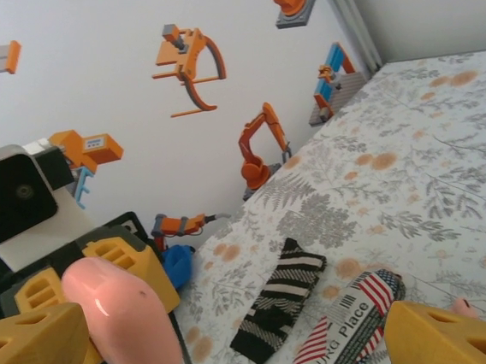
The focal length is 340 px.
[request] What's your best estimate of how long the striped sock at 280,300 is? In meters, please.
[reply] 0.162 meters
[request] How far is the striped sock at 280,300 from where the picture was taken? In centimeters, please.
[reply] 45.3 centimeters
